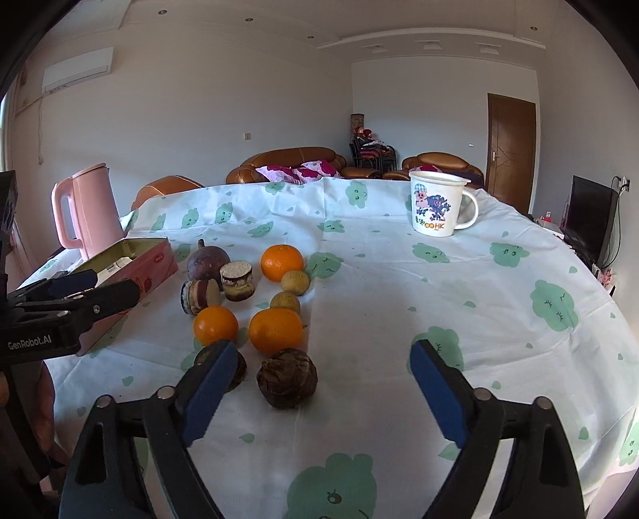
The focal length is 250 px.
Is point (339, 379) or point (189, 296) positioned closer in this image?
point (339, 379)

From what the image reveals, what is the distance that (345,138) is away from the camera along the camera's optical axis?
413.8cm

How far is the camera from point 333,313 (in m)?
0.212

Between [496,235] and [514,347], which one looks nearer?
[514,347]

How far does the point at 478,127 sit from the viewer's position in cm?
290.8

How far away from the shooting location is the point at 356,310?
0.709ft

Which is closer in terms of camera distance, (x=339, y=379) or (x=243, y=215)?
(x=339, y=379)

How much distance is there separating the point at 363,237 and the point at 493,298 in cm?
20.9

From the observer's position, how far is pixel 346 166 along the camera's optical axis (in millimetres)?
3895

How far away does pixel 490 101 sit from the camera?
8.328 feet

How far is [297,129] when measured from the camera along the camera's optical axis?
3250 millimetres

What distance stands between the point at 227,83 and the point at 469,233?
126.92 inches

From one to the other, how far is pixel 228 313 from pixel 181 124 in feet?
9.323

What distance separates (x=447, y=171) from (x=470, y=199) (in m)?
3.590

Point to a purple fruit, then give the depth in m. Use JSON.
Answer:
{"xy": [208, 261], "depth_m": 0.235}

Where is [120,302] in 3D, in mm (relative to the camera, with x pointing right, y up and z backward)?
(-126, -17, -113)

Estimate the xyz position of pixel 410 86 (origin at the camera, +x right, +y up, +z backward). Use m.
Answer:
(1.575, 3.371, -3.216)

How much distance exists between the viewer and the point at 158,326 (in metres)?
0.201
